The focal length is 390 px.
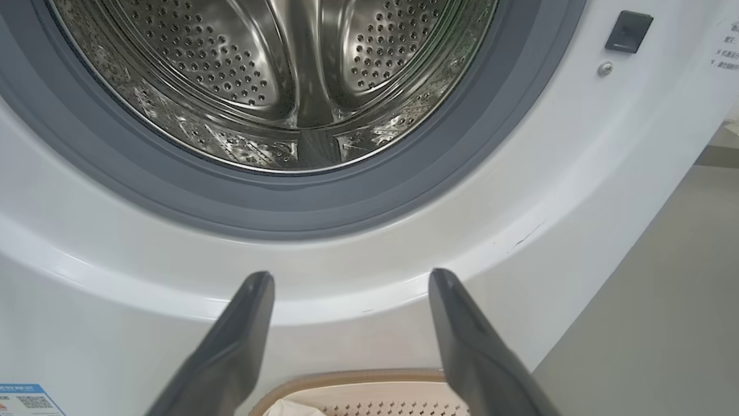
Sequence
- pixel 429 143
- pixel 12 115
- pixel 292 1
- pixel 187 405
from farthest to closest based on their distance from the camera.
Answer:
1. pixel 292 1
2. pixel 429 143
3. pixel 12 115
4. pixel 187 405

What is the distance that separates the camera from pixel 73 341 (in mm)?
306

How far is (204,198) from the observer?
0.275 meters

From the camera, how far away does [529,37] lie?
0.242 meters

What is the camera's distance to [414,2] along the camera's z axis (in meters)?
0.554

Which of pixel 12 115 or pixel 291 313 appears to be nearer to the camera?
pixel 12 115

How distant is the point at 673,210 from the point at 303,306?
1.165 meters

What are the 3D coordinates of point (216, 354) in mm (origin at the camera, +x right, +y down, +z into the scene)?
(-30, 29, 74)

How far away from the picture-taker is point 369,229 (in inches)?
12.29

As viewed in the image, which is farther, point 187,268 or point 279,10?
point 279,10

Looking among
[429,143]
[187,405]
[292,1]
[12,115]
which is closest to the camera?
[187,405]

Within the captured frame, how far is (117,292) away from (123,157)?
11.2cm

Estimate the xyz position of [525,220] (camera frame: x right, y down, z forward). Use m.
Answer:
(0.125, 0.011, 0.317)

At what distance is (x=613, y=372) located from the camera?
616 millimetres

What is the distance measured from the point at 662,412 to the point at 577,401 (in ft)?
0.445

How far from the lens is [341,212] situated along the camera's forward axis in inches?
11.76

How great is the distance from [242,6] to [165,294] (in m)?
0.404

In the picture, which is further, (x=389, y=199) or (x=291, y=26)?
(x=291, y=26)

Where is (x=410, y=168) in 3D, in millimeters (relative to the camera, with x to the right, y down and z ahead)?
(31, -28, 297)

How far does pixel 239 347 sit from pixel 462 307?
4.8cm

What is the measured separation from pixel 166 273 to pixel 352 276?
152mm

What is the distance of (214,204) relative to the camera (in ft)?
0.915

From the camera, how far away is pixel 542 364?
1.971 feet
